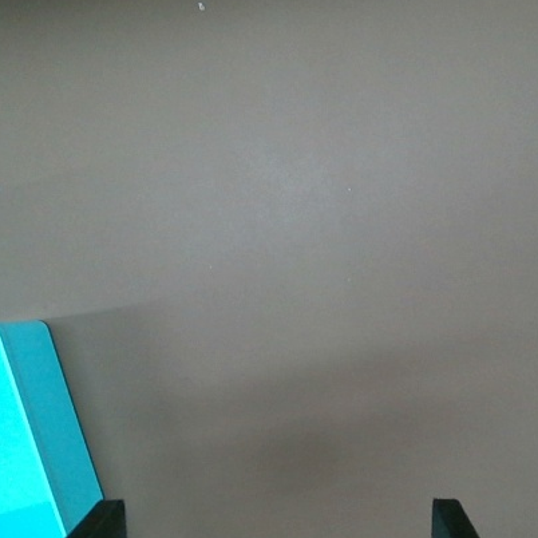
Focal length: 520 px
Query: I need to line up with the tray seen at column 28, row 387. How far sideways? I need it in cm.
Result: 25.4 centimetres to the left
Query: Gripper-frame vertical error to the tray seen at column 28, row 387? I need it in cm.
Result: 3.5 centimetres down
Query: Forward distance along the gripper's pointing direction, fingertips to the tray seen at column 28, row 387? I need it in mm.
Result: 312 millimetres
